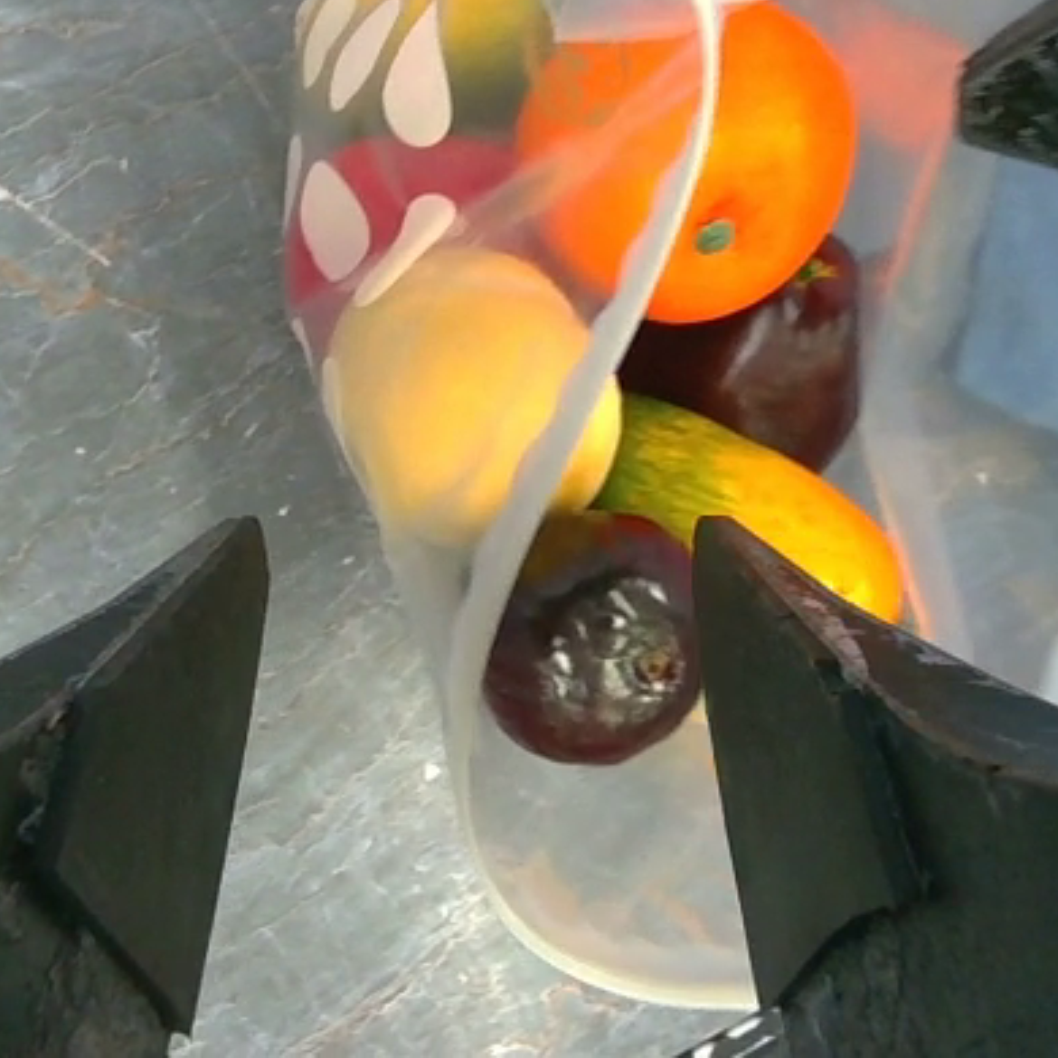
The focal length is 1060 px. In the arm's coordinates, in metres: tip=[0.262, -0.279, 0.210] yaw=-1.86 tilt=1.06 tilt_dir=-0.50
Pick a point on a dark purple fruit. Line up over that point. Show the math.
Dark purple fruit: pixel (592, 679)
Where the gripper would land: (263, 555)
Offset right in the picture ≈ 0.037 m
Offset up in the picture ≈ -0.024 m
Picture right, in the arm's axes = (cos(yaw), sin(yaw)) = (cos(-1.86), sin(-1.86)) = (-0.285, -0.958)
Picture up, in the arm's axes = (-sin(yaw), cos(yaw)) = (0.958, -0.285)
Move = offset right · picture right + offset up · picture up = 0.037 · (-0.285, -0.958) + (-0.024) · (0.958, -0.285) = (-0.034, -0.029) m
Target = tip + move = (0.262, -0.279) + (-0.034, -0.029) = (0.228, -0.308) m
Distance to move = √((-0.034)² + (-0.029)²) = 0.045 m
Lined up before the move (within 0.02 m)? 0.045 ≥ 0.02, so no
